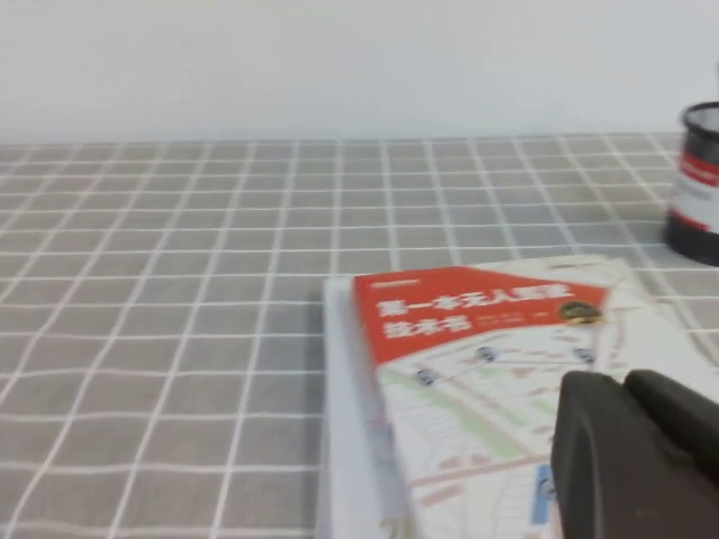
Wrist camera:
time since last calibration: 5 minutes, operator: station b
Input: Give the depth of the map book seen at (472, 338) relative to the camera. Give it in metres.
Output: 0.389 metres
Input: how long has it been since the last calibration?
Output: 5 minutes
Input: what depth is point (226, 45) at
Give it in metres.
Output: 0.734 metres
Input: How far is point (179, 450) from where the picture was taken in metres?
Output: 0.374 metres
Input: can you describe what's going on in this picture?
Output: a book with a red and white cover and chinese writing lies on a grey-brown surface with a pale grid pattern. a round black, red and white object is partly in view at the right edge, and the background is a plain pale colour. dark gripper fingers show at the bottom right.
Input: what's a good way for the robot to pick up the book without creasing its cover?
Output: grip it by the edges, gently
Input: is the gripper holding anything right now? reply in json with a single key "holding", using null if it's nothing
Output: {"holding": null}
